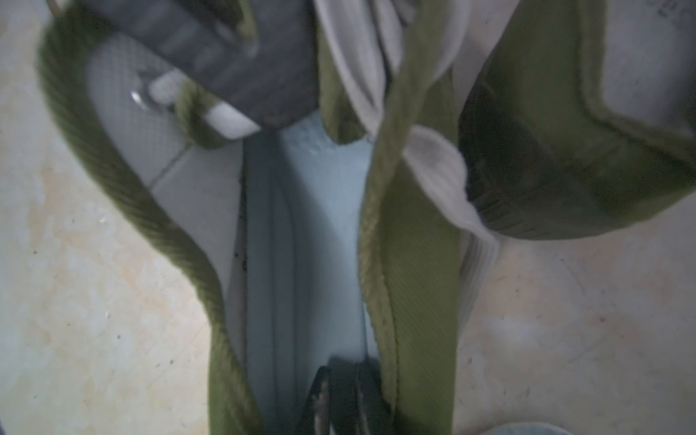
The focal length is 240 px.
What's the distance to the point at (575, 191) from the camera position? About 2.5 in.
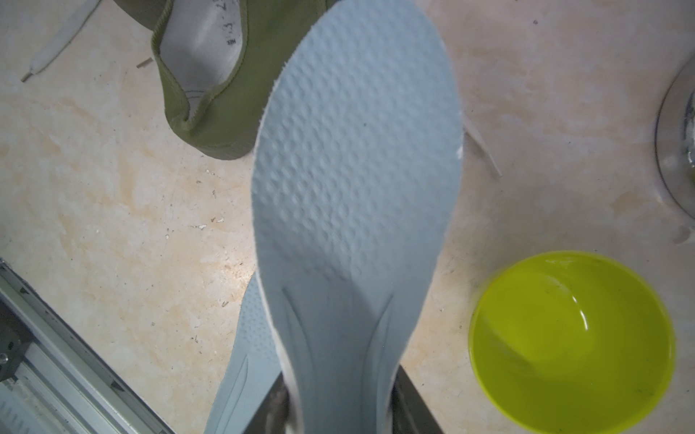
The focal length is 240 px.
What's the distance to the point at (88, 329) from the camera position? About 11.0 in.
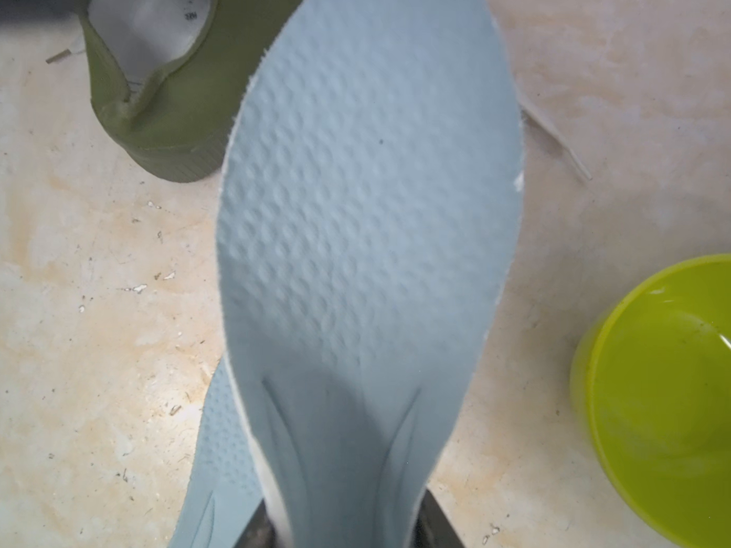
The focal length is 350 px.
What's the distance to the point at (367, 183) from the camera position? About 2.9 in.
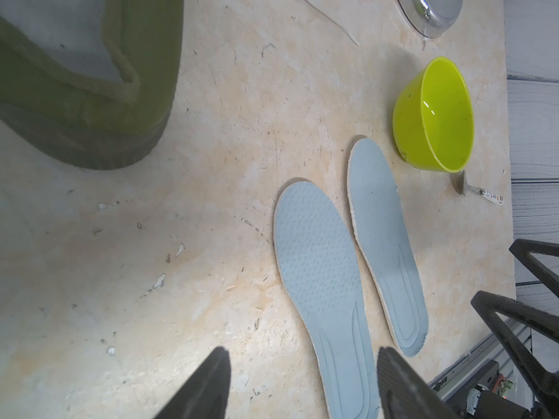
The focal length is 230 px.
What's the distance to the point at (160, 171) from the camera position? About 6.2 in.
